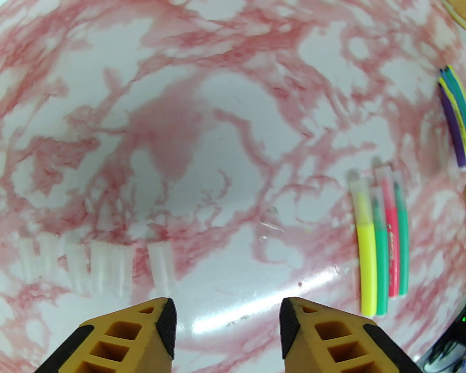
If a tool sits on the left side of the pink pen seen at column 384, row 174 in the camera's view and pushes it sideways, will the pink pen seen at column 384, row 174 move away from the gripper?
a: yes b: no
-> a
Which way, right or left, would I slide the gripper in a photo edit to move it toward the green pen seen at column 376, row 192?
a: left b: right
-> b
